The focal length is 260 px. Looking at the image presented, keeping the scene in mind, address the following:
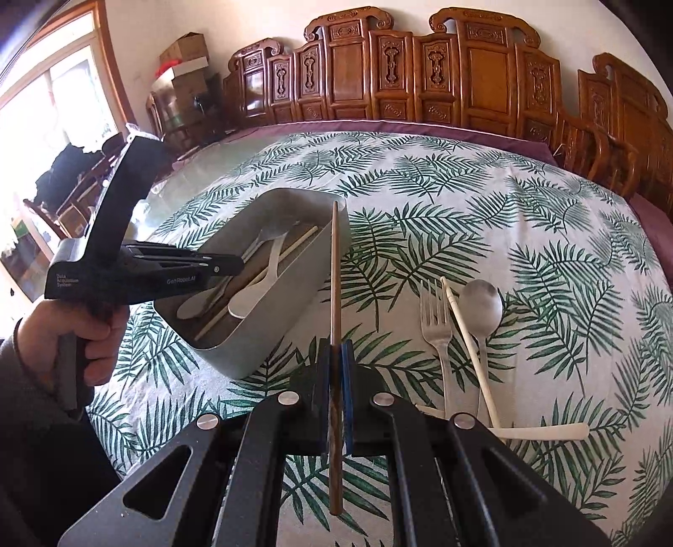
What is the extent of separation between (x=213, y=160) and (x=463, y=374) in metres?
0.854

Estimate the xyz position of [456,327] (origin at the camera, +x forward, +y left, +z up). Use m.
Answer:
(0.202, -0.103, -0.037)

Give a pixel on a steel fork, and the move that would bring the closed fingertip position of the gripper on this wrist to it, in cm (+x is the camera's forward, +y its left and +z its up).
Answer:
[438, 328], offset (7.5, -8.6, -0.1)

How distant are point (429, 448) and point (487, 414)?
0.448 ft

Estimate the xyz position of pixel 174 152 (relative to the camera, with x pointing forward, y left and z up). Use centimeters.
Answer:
(135.5, 109.6, 89.5)

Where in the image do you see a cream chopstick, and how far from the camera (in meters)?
[467, 341], 0.181 meters

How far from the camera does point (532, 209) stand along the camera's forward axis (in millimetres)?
293

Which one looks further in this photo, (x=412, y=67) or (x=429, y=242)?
(x=412, y=67)

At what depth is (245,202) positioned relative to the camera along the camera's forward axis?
416 millimetres

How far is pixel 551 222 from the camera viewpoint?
269 mm

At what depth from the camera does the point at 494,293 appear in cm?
19.8

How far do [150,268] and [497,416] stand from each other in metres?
0.257

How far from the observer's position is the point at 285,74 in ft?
3.849

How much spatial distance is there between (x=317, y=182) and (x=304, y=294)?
0.259m

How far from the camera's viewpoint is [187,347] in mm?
233

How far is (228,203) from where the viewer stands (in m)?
0.431

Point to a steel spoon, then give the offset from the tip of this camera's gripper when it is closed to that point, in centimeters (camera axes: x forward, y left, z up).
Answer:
[480,303], offset (6.9, -12.5, 2.0)

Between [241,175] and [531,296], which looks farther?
[241,175]

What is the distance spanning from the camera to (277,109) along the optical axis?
134.3 centimetres

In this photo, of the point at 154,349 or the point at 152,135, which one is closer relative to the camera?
the point at 154,349

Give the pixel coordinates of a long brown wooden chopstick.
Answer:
(335, 269)
